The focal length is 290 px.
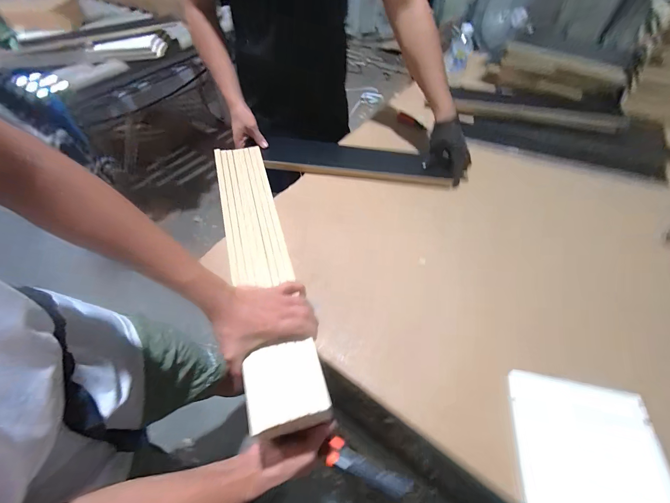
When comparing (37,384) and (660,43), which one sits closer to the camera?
(37,384)

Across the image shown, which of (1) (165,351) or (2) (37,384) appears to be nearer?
(2) (37,384)

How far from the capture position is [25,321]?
0.264 metres

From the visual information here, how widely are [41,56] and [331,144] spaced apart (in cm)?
114.9

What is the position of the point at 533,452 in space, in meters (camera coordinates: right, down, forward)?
(0.285, 0.288, 0.410)

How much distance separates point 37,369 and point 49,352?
21 mm

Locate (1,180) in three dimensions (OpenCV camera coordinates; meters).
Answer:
(-0.293, -0.063, 0.251)

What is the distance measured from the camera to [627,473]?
38.6 centimetres

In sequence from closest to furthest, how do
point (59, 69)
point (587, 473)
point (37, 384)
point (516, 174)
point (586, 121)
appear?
point (37, 384) → point (587, 473) → point (516, 174) → point (586, 121) → point (59, 69)

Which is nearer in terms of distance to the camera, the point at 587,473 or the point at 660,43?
the point at 587,473

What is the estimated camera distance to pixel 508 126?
975mm

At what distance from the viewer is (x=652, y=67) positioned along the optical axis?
35.25 inches

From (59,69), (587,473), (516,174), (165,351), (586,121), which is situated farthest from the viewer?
(59,69)

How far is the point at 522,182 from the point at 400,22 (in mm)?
544

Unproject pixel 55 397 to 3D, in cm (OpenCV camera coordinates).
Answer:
(-28.6, 14.9, 29.2)

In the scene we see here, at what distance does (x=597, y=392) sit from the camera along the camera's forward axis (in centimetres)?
43.6

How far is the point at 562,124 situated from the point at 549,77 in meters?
0.239

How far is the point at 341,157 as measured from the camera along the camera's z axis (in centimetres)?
86.4

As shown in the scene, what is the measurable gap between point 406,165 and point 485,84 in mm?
646

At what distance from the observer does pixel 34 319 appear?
274mm

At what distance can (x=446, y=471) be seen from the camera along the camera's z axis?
3.471 ft

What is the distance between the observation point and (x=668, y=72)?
0.883m

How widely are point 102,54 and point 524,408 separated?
1.590m
